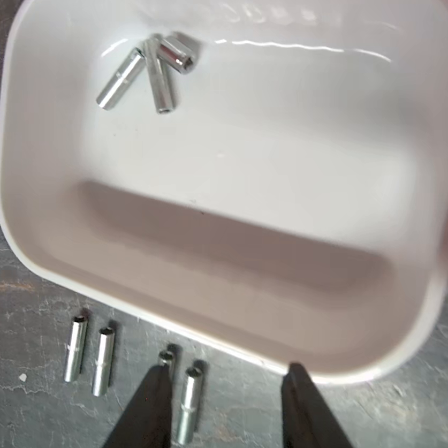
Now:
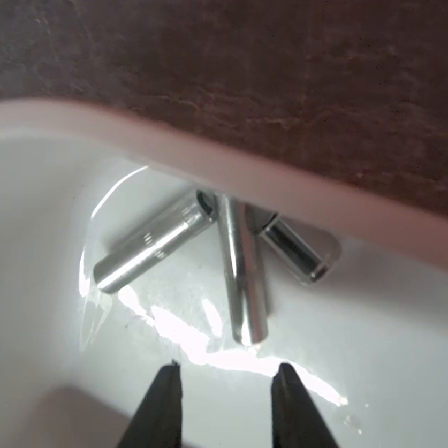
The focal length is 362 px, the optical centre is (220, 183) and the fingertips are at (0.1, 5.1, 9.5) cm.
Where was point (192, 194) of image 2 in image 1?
[135, 49]
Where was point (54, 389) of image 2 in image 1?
[82, 181]
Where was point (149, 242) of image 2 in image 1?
[119, 76]
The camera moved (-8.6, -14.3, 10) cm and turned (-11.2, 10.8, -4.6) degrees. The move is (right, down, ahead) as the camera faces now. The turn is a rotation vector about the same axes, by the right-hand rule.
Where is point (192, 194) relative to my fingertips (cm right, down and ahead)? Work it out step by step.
Match in image 1: (135, 49)
Lens distortion: small, but non-square pixels can throw off triangulation
Depth ≈ 11.7 cm
Right of the camera = (x - centre x) * depth / focal length = (192 - 220) * 11.7 / 362 = -0.9 cm
Down from the camera = (y - centre y) * depth / focal length = (194 - 183) * 11.7 / 362 = 0.4 cm
From the fingertips = (right, down, depth) - fingertips = (-0.9, 0.4, 11.7) - (0.1, 5.1, 9.5) = (-1.0, -4.7, 2.2) cm
If I closed now, would that point be between the fingertips? no
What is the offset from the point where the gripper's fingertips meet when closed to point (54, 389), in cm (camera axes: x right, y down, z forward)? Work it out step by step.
Match in image 1: (82, 181)
Lens distortion: small
Without the rotation = (82, 181) rotated by (11.2, -10.8, 4.6) degrees = (-4, 90)
Disparity in y = 90 - 389 = -299 px
Pixels from centre = 90 - 183 = -93 px
Depth = (focal length * move down - pixels from centre * move ahead) / disparity = (362 * (-14.3) - (-93) * 10) / (-299) = (-5176.6 - (-930)) / (-299) = -4246.6 / (-299) = 14.2 cm
Right of the camera ≈ -6.6 cm
Down from the camera ≈ 7.6 cm
From the fingertips = (right, down, depth) - fingertips = (-6.6, 7.6, 14.2) - (0.1, 5.1, 9.5) = (-6.7, 2.5, 4.7) cm
If I closed now, would that point be between the fingertips? no
